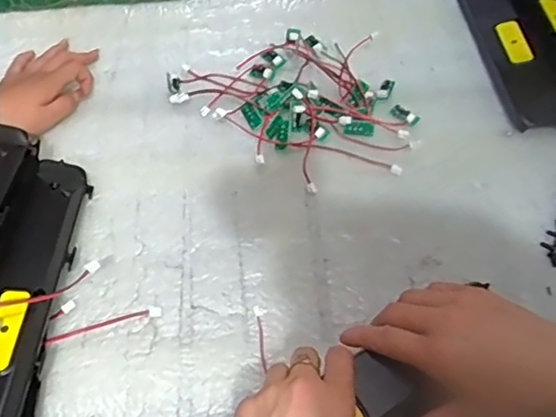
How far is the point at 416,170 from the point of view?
0.549m

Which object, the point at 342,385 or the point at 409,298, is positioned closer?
the point at 342,385

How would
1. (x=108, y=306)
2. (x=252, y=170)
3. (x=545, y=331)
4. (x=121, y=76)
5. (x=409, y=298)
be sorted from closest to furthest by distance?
1. (x=545, y=331)
2. (x=409, y=298)
3. (x=108, y=306)
4. (x=252, y=170)
5. (x=121, y=76)

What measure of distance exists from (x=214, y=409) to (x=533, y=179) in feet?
1.101

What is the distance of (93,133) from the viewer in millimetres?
570

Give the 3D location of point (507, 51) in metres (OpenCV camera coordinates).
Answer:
(0.225, -0.155, 0.590)

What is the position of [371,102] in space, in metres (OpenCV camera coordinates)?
(0.090, -0.103, 0.578)

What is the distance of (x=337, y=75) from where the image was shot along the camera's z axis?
597mm

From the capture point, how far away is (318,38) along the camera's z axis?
0.654 metres

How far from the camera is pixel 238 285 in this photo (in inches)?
19.29

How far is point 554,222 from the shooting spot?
1.688ft

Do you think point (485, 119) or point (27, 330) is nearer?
point (27, 330)

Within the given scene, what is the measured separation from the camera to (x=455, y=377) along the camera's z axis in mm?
382

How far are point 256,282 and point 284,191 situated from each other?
93 mm

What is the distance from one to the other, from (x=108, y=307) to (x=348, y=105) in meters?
0.290

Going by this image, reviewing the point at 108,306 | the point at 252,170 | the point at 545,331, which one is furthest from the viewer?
the point at 252,170

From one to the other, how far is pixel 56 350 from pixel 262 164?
23.6 centimetres

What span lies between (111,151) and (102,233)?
8.8cm

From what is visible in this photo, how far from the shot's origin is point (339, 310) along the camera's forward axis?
0.480 meters

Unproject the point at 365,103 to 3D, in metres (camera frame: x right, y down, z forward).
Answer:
(0.084, -0.102, 0.575)

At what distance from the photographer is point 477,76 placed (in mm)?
595

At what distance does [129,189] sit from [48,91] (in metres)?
0.136

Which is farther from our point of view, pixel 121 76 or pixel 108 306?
pixel 121 76
